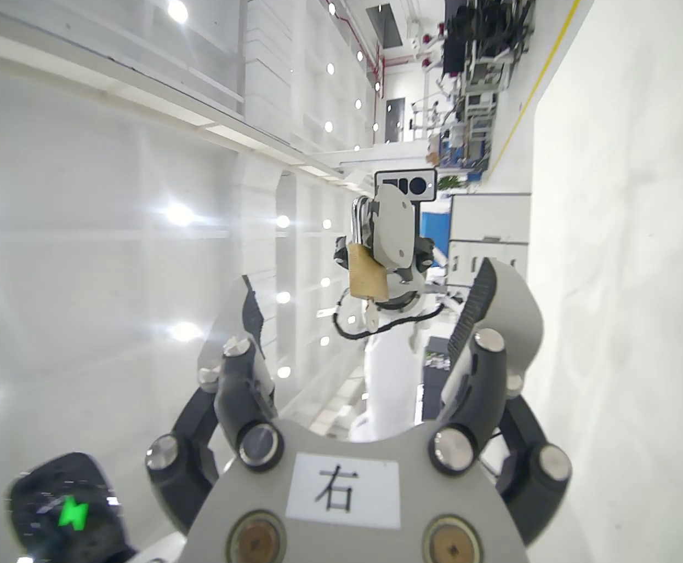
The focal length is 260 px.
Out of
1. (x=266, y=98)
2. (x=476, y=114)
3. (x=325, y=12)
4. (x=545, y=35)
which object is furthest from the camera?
(x=476, y=114)

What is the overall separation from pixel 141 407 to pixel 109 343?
33.47 inches

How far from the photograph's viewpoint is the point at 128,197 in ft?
8.061

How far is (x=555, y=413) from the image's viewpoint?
38.9 cm

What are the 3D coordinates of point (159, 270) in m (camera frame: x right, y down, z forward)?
(-1.958, -0.122, 2.816)

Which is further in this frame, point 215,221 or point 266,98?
point 266,98

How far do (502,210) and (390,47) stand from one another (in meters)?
6.541

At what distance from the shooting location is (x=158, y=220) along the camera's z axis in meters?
2.734

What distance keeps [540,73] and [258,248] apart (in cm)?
413.5

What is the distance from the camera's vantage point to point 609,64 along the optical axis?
22.2 centimetres

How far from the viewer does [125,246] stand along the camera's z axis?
2.497 meters

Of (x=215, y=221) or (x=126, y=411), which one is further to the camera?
(x=215, y=221)

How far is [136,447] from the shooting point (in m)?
2.810

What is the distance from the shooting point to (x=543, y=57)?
245.2cm

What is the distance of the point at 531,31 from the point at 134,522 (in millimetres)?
7579

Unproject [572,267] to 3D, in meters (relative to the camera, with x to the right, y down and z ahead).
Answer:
(0.315, -0.019, 0.338)

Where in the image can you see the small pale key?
[371, 317]

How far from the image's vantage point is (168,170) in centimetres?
274.0
